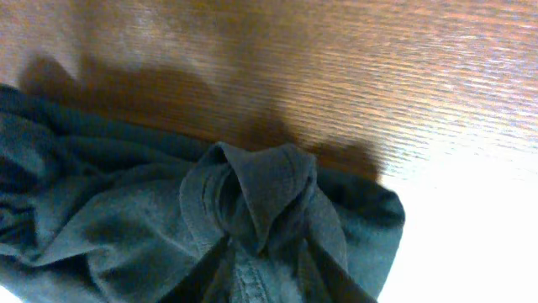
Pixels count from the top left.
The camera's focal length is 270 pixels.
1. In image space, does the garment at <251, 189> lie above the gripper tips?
yes
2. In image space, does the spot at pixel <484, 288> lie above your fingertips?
no
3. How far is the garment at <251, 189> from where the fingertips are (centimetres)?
about 2.4 centimetres
